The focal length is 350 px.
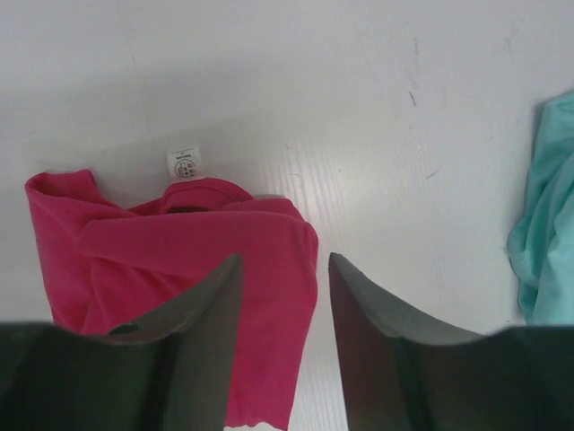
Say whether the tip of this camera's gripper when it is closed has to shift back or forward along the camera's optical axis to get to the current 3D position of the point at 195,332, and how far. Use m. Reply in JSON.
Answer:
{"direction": "back", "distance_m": 0.073}

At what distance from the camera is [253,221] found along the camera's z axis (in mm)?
226

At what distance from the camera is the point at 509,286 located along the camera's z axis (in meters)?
0.345

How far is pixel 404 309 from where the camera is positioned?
0.088 metres

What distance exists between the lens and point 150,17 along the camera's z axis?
0.257 metres

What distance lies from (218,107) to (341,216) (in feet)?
0.445

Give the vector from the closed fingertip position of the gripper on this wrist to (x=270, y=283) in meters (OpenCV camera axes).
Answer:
(-0.010, 0.024, 0.081)

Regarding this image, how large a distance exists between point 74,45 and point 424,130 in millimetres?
284

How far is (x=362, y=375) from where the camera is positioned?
0.087 meters

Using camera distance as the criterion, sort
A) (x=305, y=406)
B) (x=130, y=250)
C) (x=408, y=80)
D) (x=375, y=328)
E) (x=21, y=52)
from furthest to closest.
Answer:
(x=305, y=406) → (x=408, y=80) → (x=21, y=52) → (x=130, y=250) → (x=375, y=328)

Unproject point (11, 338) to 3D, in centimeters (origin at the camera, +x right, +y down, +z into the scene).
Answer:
(-2.6, 1.1, 3.3)

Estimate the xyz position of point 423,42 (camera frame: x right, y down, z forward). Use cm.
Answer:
(11.5, -15.1, 29.4)

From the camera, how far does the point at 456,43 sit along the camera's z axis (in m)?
0.299

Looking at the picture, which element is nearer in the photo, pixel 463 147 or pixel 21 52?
pixel 21 52

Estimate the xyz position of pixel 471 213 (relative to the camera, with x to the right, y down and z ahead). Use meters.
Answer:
(0.172, -0.007, 0.326)

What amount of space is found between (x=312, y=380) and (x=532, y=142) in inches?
11.93

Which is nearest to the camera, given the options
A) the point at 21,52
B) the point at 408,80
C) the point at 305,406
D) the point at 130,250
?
the point at 130,250

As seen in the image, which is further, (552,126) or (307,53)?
(552,126)

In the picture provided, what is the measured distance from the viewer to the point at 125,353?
4.5 cm

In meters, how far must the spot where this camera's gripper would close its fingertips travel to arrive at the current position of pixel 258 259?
0.079

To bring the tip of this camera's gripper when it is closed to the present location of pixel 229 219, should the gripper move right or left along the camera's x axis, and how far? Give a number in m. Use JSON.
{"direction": "left", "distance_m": 0.037}

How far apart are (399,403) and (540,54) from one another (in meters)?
0.375

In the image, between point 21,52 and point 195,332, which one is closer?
point 195,332

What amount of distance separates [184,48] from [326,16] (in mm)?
115

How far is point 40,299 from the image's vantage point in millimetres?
273

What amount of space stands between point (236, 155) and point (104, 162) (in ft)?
0.329

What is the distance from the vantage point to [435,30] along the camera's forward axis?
0.966ft
